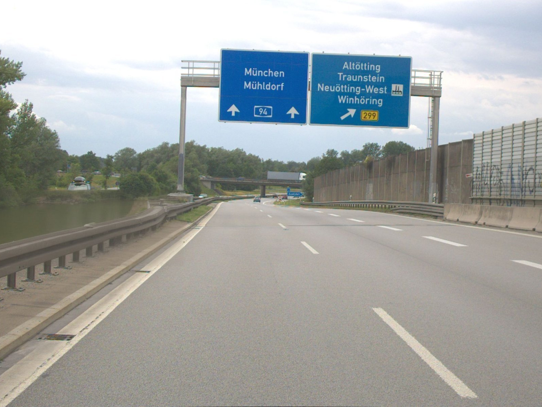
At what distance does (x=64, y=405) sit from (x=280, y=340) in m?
3.83

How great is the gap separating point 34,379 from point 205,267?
42.0 ft

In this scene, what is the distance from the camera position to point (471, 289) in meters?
17.8

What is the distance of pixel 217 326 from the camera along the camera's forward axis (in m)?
12.8

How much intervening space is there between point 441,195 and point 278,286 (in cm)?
5173

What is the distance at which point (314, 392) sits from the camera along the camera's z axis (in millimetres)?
8801

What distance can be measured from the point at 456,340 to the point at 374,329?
110 centimetres

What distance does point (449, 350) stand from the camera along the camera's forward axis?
36.1 feet

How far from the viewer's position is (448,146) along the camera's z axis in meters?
69.0

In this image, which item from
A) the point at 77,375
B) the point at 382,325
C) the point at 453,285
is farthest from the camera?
the point at 453,285

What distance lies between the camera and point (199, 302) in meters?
15.3

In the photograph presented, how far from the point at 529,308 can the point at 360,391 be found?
6.81 m

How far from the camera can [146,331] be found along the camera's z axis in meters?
12.3

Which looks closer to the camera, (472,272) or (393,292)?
(393,292)

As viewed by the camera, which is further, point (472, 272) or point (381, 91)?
point (381, 91)

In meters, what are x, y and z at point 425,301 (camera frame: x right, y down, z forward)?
(2.12, 1.33, 15.91)

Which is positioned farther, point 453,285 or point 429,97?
point 429,97

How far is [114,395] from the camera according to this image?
8.65 metres

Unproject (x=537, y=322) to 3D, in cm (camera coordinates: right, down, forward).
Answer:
(308, 136, 1344)

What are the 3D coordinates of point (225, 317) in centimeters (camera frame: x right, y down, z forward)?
(-54, 133, 1365)

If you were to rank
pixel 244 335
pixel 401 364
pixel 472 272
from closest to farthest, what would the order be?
1. pixel 401 364
2. pixel 244 335
3. pixel 472 272

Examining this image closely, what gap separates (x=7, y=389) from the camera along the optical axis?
8796 millimetres

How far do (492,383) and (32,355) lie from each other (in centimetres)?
408
